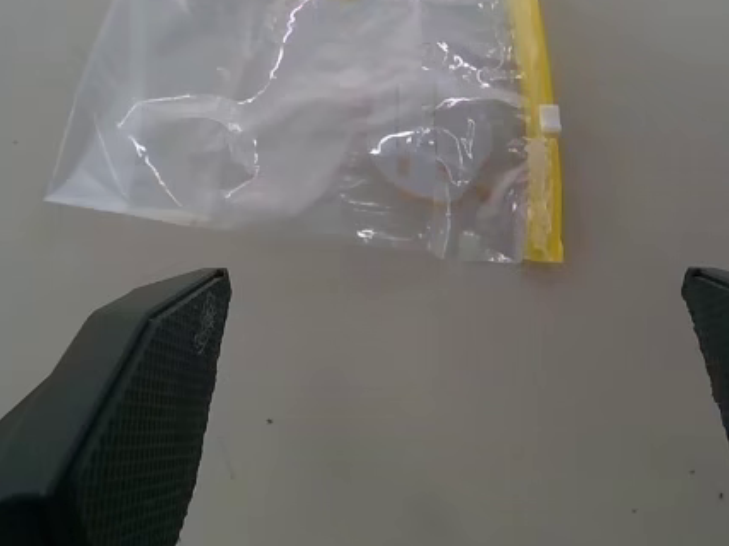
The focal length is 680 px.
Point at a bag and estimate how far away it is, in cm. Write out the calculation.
Pixel: (320, 62)
Edge pixels: (110, 10), (549, 83)
Span in pixels = sqrt((549 - 110)**2 + (83 - 10)**2) = 445 px
Real span ~ 15.5 cm
Distance = focal length * real span / span in pixels = 680 * 15.5 / 445 = 23.7 cm
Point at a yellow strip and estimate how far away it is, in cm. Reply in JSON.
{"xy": [543, 161], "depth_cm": 20.0}
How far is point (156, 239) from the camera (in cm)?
17.7
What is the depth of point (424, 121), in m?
0.210
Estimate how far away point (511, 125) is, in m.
0.212
